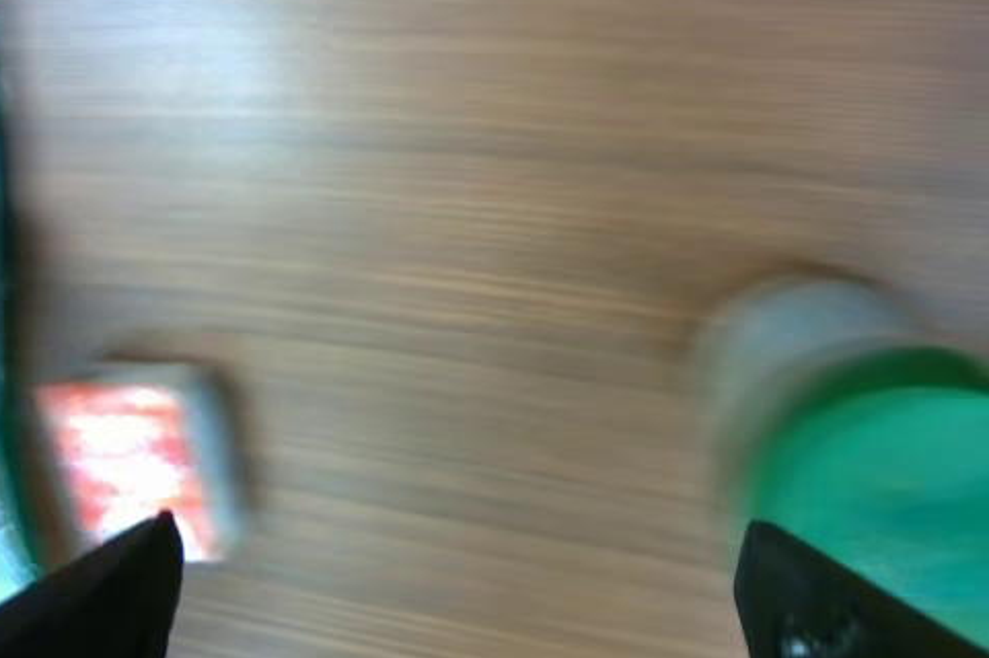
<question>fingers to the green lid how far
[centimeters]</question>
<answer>Roughly 9.2 cm.</answer>
